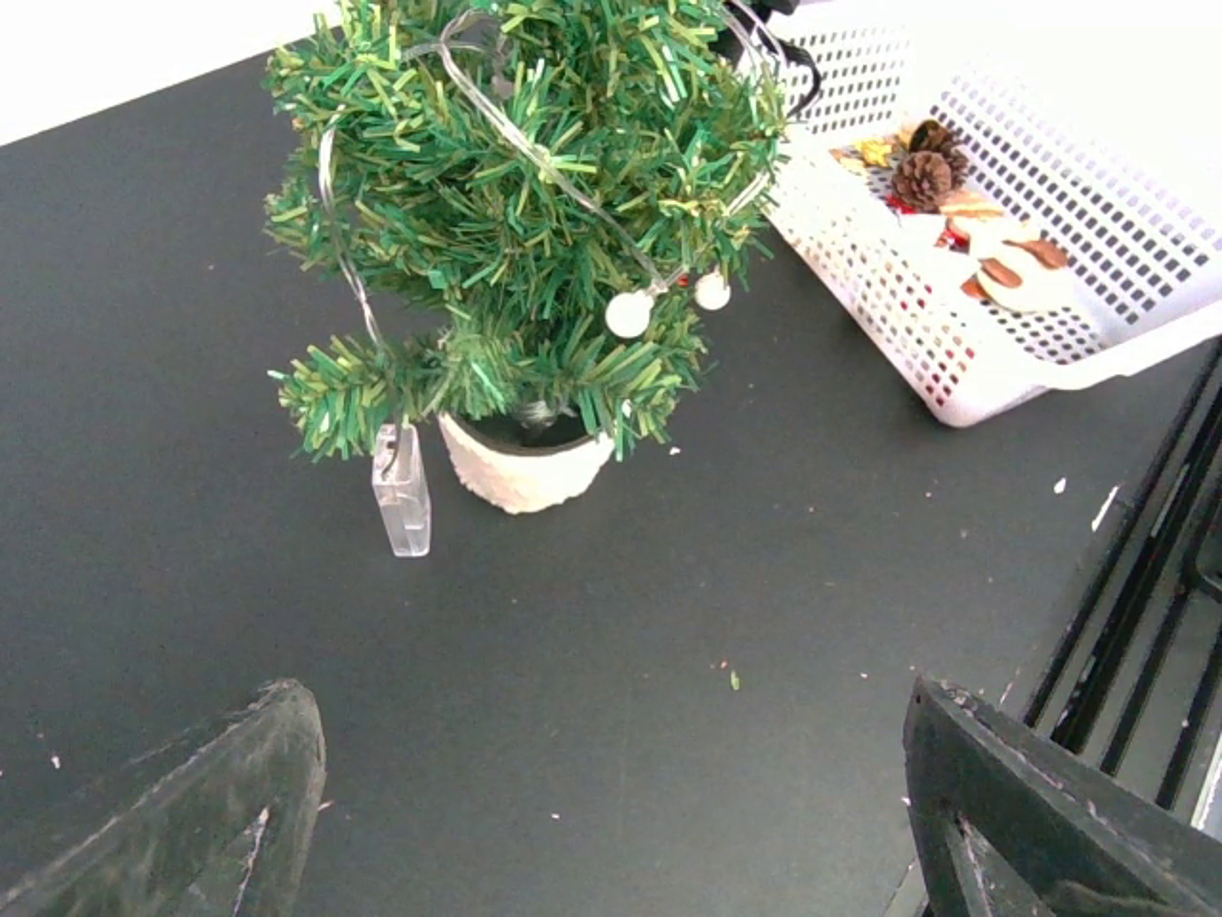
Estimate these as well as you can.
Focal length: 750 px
toward the foliage, the camera-relative depth direction for the white basket located at (1142, 249): closer
the depth move for the foliage to reach the pine cone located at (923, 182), relative to the camera, is farther
Compared with the white basket located at (1142, 249), the pine cone sits to the left in the photo.
